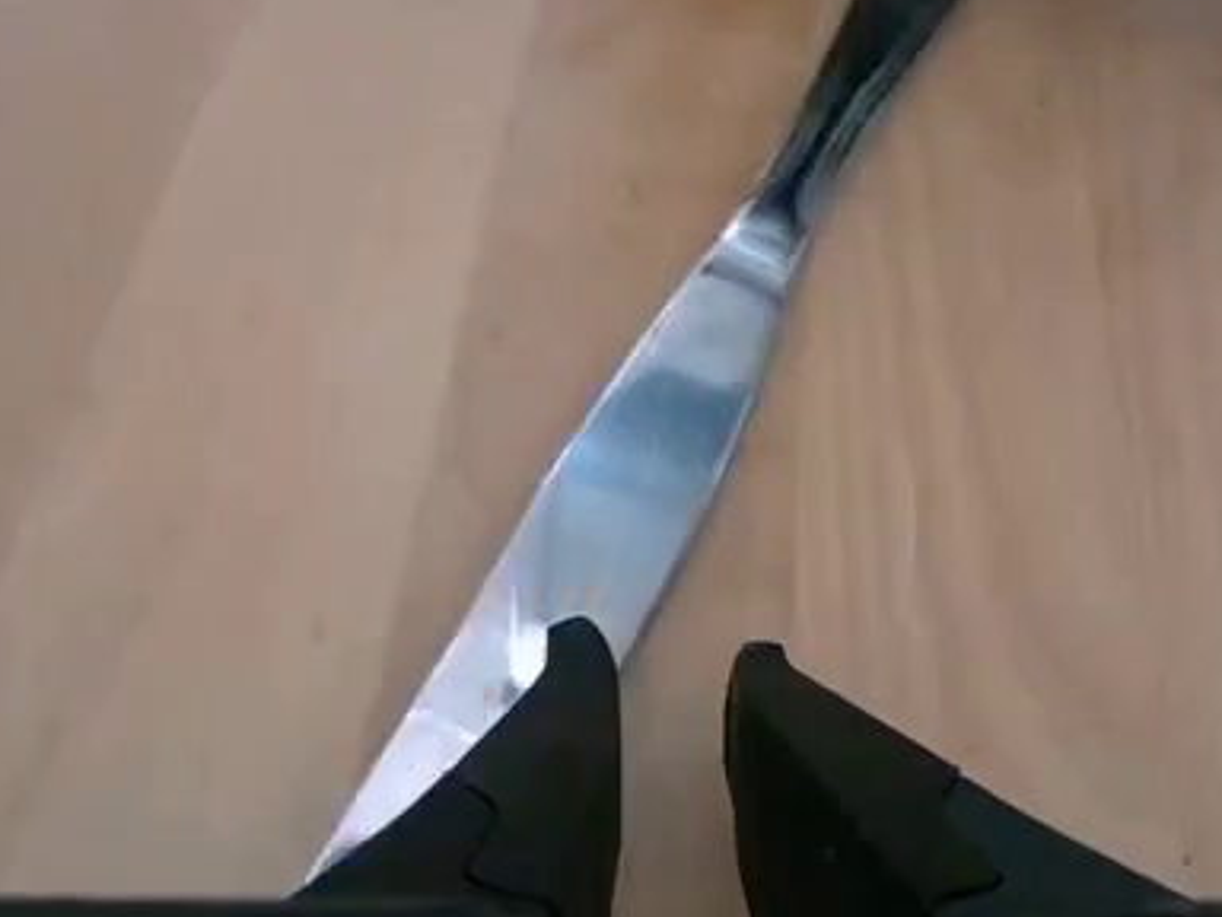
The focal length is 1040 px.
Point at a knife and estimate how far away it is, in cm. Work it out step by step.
Pixel: (631, 482)
Edges: (616, 380), (733, 450)
Apparent span = √((733 - 616)² + (450 - 380)²) = 136 px
Actual span ≈ 1.8 cm
Depth = focal length × actual span / apparent span = 1040 × 1.8 / 136 = 13.8 cm
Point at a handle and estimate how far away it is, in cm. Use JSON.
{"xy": [898, 1], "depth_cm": 17.5}
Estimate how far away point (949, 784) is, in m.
0.071
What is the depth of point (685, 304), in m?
0.143
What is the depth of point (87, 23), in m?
0.162
